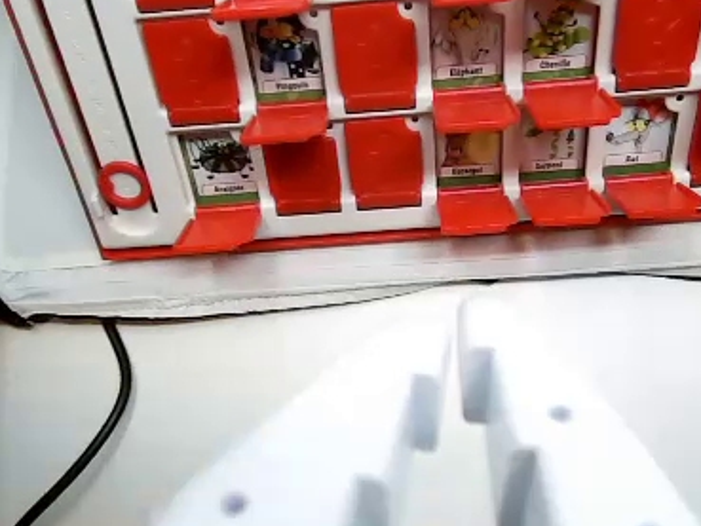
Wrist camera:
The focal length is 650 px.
Q: quick check: the spot at [116, 50] or the spot at [603, 331] closer to cam?
A: It looks like the spot at [116, 50] is nearer.
Q: How far from the camera would you say the spot at [23, 192] is? [cm]
A: Maybe 29.2 centimeters.
Q: For the spot at [344, 63] and the spot at [23, 295], whose distance to the camera is larger?
A: I'd go with the spot at [23, 295].
Q: How far into the scene is the spot at [337, 42], counting from the camera? [cm]
A: The spot at [337, 42] sits about 22.3 centimeters away.
